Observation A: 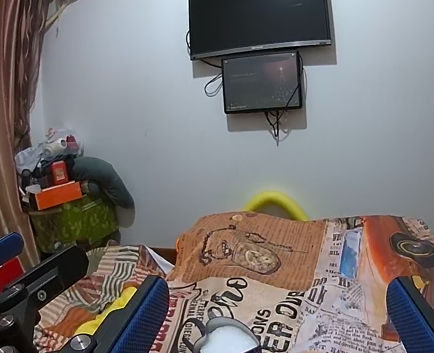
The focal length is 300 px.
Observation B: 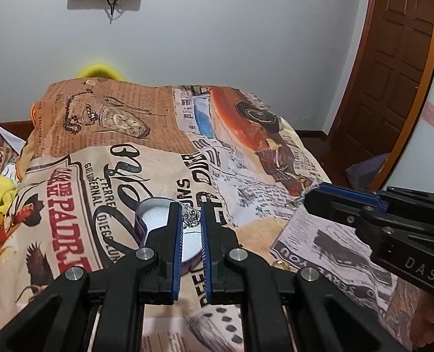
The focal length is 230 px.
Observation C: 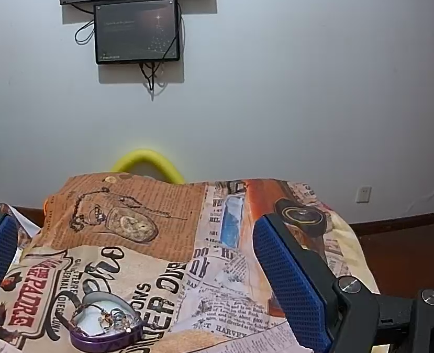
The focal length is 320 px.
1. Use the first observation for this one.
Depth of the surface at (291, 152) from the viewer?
5 ft
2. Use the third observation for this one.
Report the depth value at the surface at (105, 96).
5 ft
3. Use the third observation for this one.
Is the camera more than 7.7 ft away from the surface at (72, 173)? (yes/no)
No
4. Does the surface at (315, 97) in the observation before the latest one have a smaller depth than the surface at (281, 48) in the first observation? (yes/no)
No
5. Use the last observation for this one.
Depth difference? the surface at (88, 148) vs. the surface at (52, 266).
3 ft
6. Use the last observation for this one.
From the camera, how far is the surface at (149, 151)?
5 ft
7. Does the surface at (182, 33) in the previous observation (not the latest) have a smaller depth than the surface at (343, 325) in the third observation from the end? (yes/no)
No
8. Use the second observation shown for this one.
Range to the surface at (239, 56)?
5 ft
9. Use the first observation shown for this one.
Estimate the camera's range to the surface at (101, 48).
6 ft
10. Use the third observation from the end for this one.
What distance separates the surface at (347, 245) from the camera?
3 ft
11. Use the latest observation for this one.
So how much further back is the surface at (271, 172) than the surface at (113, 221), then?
3 ft
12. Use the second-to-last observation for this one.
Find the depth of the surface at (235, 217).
1 ft
